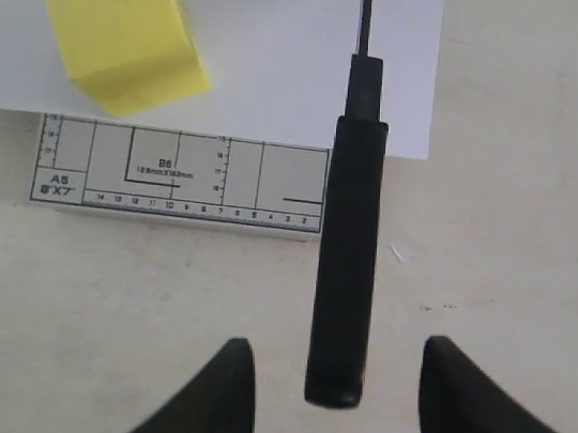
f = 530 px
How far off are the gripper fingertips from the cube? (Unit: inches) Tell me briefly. 8.5 inches in a straight line.
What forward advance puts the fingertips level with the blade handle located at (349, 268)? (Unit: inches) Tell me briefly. 2.3 inches from the fingertips.
